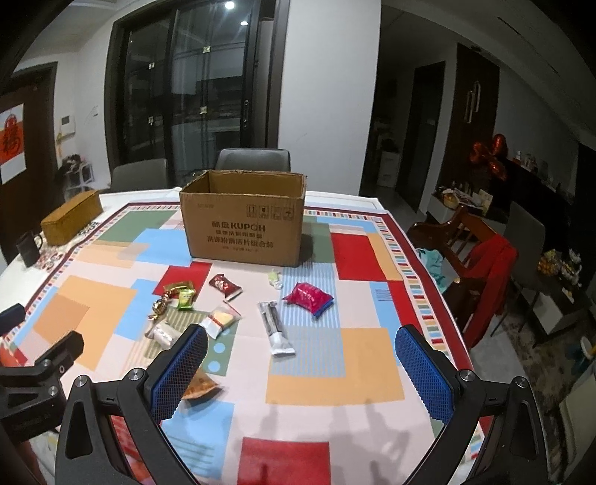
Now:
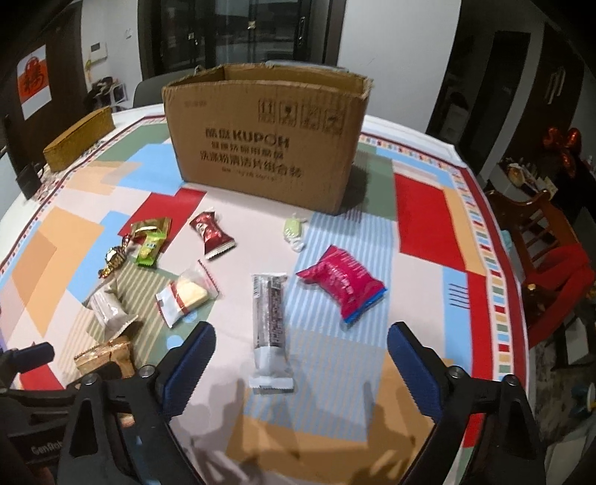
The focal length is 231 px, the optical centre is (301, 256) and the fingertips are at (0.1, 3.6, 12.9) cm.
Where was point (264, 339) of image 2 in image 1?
[274, 330]
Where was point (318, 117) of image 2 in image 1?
[280, 212]
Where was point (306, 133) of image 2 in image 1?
[274, 222]
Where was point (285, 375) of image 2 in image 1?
[289, 346]
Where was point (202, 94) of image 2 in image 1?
[210, 200]
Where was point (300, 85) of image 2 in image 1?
[269, 196]
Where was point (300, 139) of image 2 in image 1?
[271, 226]
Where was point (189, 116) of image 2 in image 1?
[201, 213]
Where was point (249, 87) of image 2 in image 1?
[240, 197]
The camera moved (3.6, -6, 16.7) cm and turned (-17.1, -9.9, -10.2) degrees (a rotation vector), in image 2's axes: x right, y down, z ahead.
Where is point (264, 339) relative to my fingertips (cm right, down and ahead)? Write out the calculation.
In image 1: (274, 330)
Lens distortion: small
With the camera's turn undone = (274, 330) rotated by (17.1, 9.9, 10.2) degrees = (308, 256)
Shift in y = 256 - 339 = -83 px
Pixels from centre = 256 - 256 = 0 px
Depth = (focal length * move down - pixels from centre * move ahead) / shift = (231 * (-6) - 0 * 16.7) / (-83) = (-1386 - 0) / (-83) = -1386 / (-83) = 16.7 cm
Right of the camera ~ -2.8 cm
Down from the camera ~ 6.4 cm
Offset = (right, down, depth) - fingertips = (-2.8, 6.4, 16.7) - (0.1, 3.6, 12.9) = (-2.9, 2.8, 3.8) cm
Would the fingertips close on that exact spot? no
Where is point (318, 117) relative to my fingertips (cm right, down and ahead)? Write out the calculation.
In image 1: (280, 212)
Lens distortion: too large to triangulate
Depth by eye ~ 17.7 cm
Right of the camera ~ 1.5 cm
Down from the camera ~ -12.3 cm
Offset = (right, down, depth) - fingertips = (1.5, -12.3, 17.7) - (0.1, 3.6, 12.9) = (1.4, -15.9, 4.8) cm
Would the fingertips close on that exact spot? no
